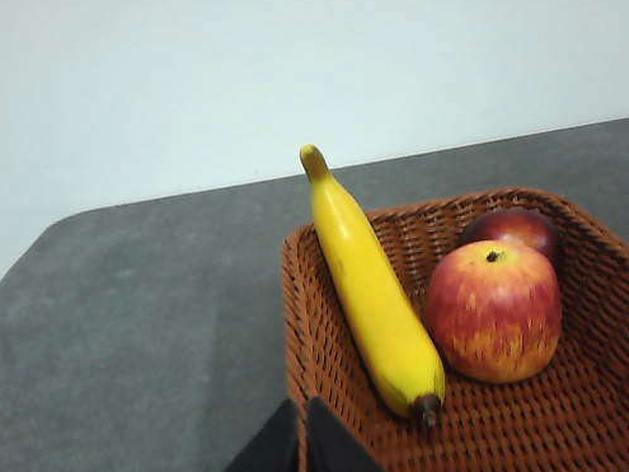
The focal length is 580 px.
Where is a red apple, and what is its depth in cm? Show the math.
Pixel: (496, 308)
Opposite edges: (489, 241), (489, 382)
Span in the image = 382 − 241 = 141 px
Physical span ≈ 7.6 cm
Distance from the camera = focal length × physical span ÷ span in the image = 580 × 7.6 ÷ 141 = 31.3 cm
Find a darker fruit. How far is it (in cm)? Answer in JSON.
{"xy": [516, 229], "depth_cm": 34.0}
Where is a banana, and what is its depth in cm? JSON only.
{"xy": [375, 289], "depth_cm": 33.5}
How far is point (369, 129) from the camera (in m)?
0.706
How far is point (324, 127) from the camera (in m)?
0.701
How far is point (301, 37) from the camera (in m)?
0.651
